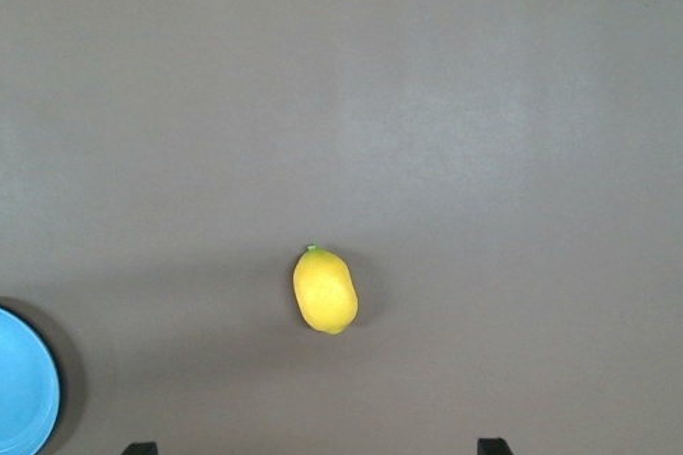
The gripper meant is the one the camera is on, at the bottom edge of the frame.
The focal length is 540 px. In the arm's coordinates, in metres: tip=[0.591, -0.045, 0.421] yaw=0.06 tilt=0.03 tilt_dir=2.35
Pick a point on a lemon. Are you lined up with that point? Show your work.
Lemon: pixel (321, 279)
Going straight down, the gripper lands at: (349, 274)
Gap right in the picture ≈ -0.026 m
Gap up in the picture ≈ -0.002 m
Picture right, in the arm's axes = (cos(yaw), sin(yaw)) = (cos(0.06), sin(0.06)) = (0.998, 0.060)
Picture up, in the arm's axes = (-sin(yaw), cos(yaw)) = (-0.060, 0.998)
Move = gap right × picture right + gap up × picture up = -0.026 × (0.998, 0.060) + (-0.002) × (-0.060, 0.998) = (-0.026, -0.004) m
Target = tip + move = (0.591, -0.045) + (-0.026, -0.004) = (0.565, -0.049) m
Distance to move = √((-0.026)² + (-0.004)²) = 0.026 m
Lined up (within 0.02 m)? 0.026 ≥ 0.02, so no
